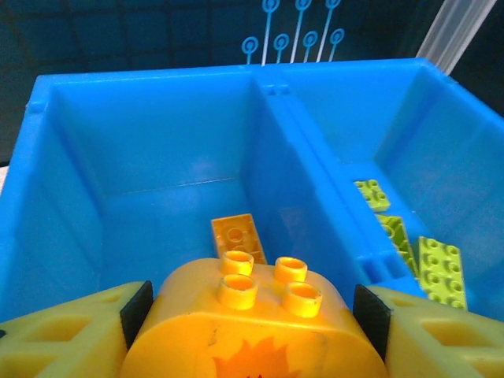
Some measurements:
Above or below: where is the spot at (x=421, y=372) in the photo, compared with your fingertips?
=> Below.
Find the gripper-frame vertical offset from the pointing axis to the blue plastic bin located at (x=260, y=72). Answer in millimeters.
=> 46 mm up.
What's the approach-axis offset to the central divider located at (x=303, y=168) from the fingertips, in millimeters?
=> 86 mm.
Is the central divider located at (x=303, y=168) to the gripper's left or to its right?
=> Right.
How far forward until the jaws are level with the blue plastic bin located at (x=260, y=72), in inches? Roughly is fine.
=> 7 in.
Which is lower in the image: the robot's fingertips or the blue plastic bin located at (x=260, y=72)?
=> The robot's fingertips.
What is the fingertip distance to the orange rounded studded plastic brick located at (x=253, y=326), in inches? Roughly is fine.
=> 1 in.
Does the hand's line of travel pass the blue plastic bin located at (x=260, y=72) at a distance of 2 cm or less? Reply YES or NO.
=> NO.
